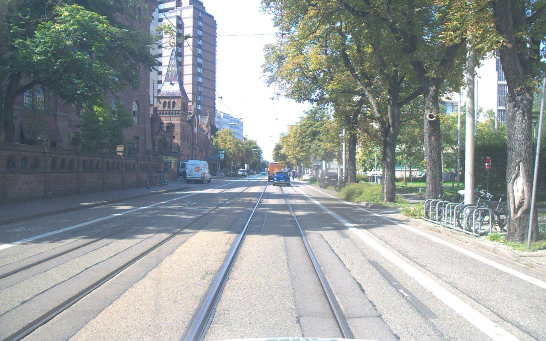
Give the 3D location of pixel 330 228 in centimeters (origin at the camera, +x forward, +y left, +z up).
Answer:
(1238, -143, -155)

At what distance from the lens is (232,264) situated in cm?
757

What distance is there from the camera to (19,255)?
26.4 ft

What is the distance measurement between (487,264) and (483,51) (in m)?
4.47

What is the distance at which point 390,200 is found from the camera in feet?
72.5

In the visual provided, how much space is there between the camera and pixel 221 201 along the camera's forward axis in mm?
22548

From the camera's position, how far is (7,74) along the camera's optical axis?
773 inches

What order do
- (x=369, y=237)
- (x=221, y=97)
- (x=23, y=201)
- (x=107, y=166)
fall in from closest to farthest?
(x=369, y=237), (x=23, y=201), (x=221, y=97), (x=107, y=166)

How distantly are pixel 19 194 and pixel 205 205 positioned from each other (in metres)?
7.44

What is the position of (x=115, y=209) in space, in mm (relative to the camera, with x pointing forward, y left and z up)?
(18226, 6424, -1559)

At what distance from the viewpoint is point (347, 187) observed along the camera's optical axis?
30.5 m

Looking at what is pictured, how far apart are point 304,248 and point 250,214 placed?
6.98m

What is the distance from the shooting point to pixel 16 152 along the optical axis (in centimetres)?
1837

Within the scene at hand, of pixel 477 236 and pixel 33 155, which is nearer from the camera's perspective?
pixel 477 236

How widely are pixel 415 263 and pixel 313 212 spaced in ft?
30.0

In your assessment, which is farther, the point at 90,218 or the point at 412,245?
the point at 90,218

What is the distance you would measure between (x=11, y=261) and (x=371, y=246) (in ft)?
21.4

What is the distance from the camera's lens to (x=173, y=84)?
71344 millimetres

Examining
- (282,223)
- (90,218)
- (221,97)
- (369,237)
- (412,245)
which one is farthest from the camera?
(221,97)

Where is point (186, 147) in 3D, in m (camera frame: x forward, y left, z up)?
(73.92, 14.57, 3.17)

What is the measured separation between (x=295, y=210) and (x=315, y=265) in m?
10.4

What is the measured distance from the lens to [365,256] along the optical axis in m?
8.30

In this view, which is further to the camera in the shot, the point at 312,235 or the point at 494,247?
the point at 312,235
